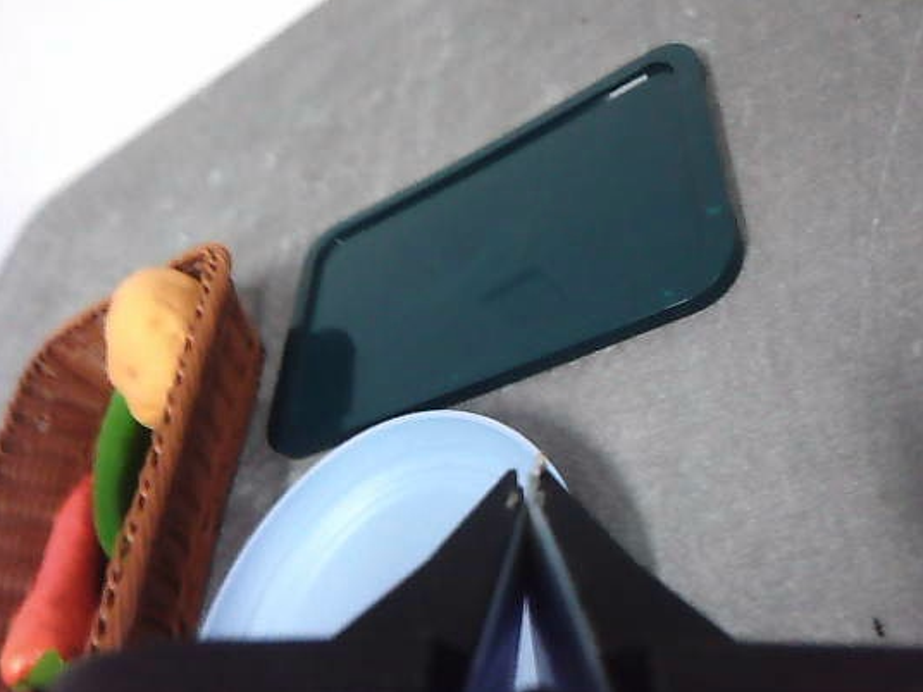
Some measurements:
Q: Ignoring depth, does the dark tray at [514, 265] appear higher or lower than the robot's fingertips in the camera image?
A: The dark tray at [514, 265] is higher in the camera image.
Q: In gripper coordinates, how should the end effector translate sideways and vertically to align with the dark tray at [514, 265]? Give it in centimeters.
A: Move 0.7 cm to the left and 3.0 cm down.
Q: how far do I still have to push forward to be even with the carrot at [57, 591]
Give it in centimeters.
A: The carrot at [57, 591] is 21.9 cm ahead.
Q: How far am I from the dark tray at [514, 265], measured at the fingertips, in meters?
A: Looks like 0.259 m.
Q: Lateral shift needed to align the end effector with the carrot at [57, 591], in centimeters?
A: Just about 23.9 cm to the left.
